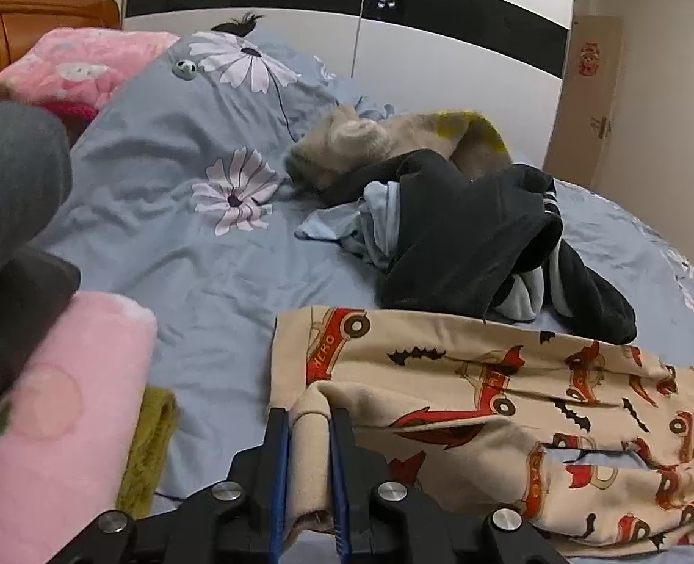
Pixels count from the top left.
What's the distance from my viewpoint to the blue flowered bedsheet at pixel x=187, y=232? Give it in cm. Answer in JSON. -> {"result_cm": 37.2}
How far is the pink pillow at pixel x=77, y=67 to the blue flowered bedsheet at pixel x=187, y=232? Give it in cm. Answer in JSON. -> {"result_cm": 30.4}
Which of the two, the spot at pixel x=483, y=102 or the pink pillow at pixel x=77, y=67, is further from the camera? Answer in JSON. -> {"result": "spot at pixel x=483, y=102"}
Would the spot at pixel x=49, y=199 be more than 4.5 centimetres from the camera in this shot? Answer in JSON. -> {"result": true}
